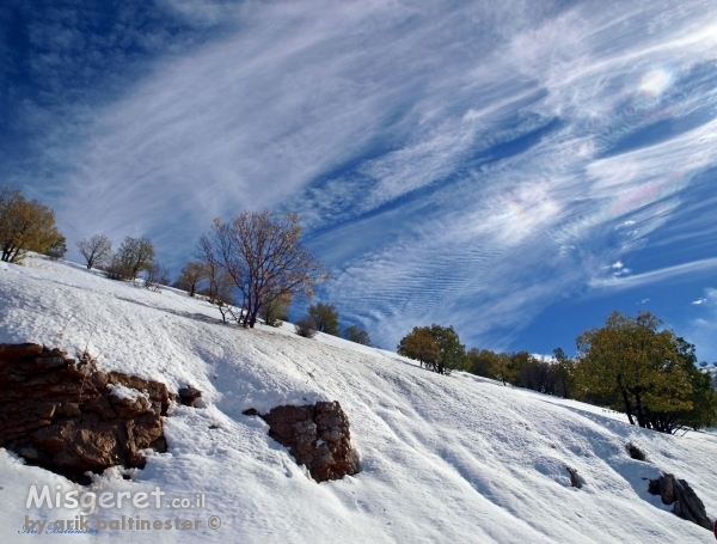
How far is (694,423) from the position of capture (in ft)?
122

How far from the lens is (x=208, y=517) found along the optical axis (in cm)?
895

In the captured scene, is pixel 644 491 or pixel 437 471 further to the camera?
pixel 644 491

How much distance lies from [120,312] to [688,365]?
148 feet

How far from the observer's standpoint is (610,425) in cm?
2517

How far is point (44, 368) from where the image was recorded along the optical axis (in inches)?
404

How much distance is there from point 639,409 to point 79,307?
3497cm

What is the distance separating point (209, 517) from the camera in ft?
29.4

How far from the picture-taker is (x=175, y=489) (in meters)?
9.43

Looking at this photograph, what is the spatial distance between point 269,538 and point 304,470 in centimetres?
345

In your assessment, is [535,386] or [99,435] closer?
[99,435]

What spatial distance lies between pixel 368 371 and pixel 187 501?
14193 mm

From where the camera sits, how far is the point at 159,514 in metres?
8.69

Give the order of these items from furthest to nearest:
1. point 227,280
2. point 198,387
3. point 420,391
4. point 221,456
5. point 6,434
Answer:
point 227,280 → point 420,391 → point 198,387 → point 221,456 → point 6,434

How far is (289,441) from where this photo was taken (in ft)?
42.1

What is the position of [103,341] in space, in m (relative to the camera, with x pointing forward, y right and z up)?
(12.38, -7.51, -2.04)

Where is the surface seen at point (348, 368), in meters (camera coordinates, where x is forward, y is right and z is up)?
(21.78, -0.53, -5.02)

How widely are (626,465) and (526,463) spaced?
252 inches

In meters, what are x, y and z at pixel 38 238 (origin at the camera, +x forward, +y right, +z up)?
(32.28, -24.55, 2.57)

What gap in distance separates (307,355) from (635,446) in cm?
1800

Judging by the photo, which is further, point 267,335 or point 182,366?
point 267,335

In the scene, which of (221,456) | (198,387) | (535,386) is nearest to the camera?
(221,456)

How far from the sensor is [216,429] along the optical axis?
11914 millimetres
